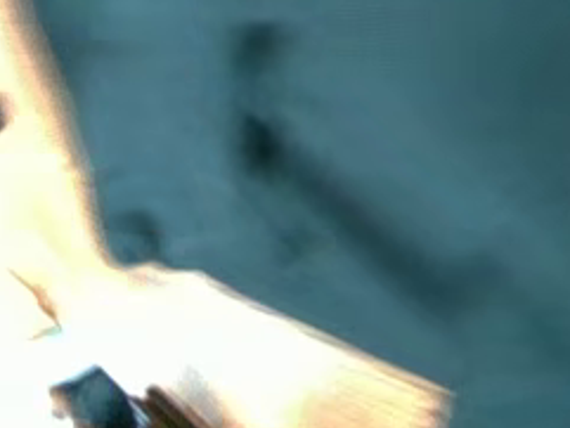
(1) Less than 30 cm between the lens and the spot at pixel (507, 370)? Yes or no?
Solution: yes
(2) Can you estimate how far the spot at pixel (121, 180) is from the spot at pixel (507, 370) in cm? Use a full sentence.
Solution: In the real scene, the spot at pixel (507, 370) and the spot at pixel (121, 180) are separated by 20.2 cm, point to point.
(3) How far does the spot at pixel (292, 143) lie from the point of view of this shot in cm? Tell me briefly.
Solution: The depth of the spot at pixel (292, 143) is 21.1 cm.
(4) The spot at pixel (218, 117) further away than the spot at pixel (121, 180)? Yes or no?
Solution: no
(5) The spot at pixel (486, 105) or the spot at pixel (242, 320): which one is farther away from the camera? Use a full sentence.
Solution: Between the spot at pixel (486, 105) and the spot at pixel (242, 320), the greater distance from the camera belongs to the spot at pixel (242, 320).
(6) Is the spot at pixel (429, 98) in excess of 28 cm from the lens? Yes or no?
Solution: no
(7) Find the real distance, not the image one, between the spot at pixel (486, 105) and the spot at pixel (292, 143). Report lengths in cm. Use a full sentence.
Solution: The distance of the spot at pixel (486, 105) from the spot at pixel (292, 143) is about 7.5 cm.
